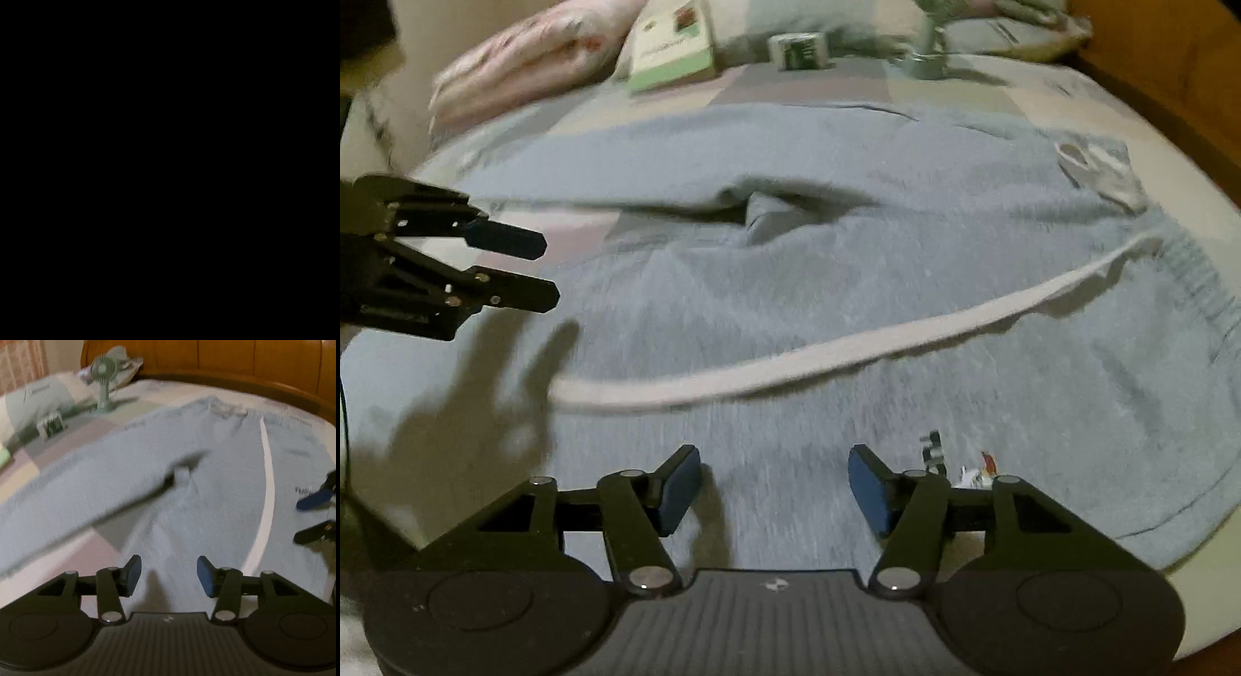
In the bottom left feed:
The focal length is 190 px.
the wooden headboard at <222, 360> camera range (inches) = 23.8
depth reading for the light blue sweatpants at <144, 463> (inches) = 12.3
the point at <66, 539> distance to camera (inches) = 9.1
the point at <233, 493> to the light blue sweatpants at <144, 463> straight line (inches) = 5.9
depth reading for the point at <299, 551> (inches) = 7.1
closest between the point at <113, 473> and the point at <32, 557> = point at <32, 557>
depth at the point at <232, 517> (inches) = 8.8
